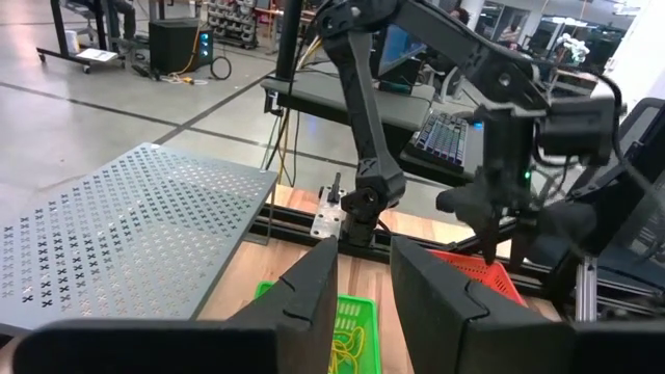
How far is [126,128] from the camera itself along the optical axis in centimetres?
266.4

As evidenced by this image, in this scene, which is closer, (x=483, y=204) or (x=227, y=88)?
(x=483, y=204)

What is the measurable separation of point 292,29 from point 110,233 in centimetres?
73.1

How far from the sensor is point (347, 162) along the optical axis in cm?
286.1

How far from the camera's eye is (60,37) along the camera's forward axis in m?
3.473

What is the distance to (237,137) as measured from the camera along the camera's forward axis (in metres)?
2.856

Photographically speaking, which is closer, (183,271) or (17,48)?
(183,271)

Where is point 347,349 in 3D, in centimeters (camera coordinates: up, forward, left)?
(-19.5, 41.1, -1.5)

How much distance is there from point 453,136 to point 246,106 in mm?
2931

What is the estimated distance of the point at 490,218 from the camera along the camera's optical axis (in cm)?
42.7

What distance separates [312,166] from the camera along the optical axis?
2.678m

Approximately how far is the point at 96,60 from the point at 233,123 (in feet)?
6.099

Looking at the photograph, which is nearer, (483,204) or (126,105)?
(483,204)

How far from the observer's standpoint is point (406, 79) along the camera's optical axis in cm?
110.3

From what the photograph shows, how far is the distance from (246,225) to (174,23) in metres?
4.092

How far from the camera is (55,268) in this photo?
28.8 centimetres

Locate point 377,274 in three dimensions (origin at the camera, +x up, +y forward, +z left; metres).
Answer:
(-0.140, 0.560, -0.070)
